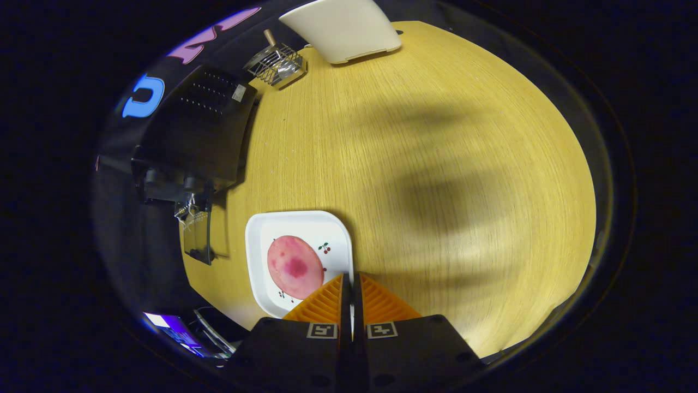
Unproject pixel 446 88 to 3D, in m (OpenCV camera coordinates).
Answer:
(0.100, -0.142, 0.133)

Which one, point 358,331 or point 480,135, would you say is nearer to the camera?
point 358,331

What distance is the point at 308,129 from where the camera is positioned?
20.1 cm

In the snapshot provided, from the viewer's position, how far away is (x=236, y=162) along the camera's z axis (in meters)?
0.232

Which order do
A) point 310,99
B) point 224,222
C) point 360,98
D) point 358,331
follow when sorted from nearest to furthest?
point 358,331
point 360,98
point 310,99
point 224,222

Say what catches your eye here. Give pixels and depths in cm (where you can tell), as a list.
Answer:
- light wooden table [436,163]: 13.8 cm
- wire rack [275,65]
- black toaster oven [202,126]
- white plate [257,256]: 20.5 cm
- cream-coloured board [343,27]
- small square black-and-white marker [321,330]: 6.0 cm

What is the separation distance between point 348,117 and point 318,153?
58mm

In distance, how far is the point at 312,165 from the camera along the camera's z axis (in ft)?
0.633

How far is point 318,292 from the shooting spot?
11.2 centimetres

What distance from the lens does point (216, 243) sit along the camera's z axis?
29.0 cm

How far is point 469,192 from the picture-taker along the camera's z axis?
0.410 ft

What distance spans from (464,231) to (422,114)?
0.129 meters

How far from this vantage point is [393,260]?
5.86 inches

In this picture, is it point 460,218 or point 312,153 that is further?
point 312,153

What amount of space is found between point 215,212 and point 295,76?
0.344 meters

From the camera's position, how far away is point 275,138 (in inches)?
8.98

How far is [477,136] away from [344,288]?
18.6 centimetres

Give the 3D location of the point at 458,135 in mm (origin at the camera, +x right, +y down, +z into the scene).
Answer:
(94, -70, 130)
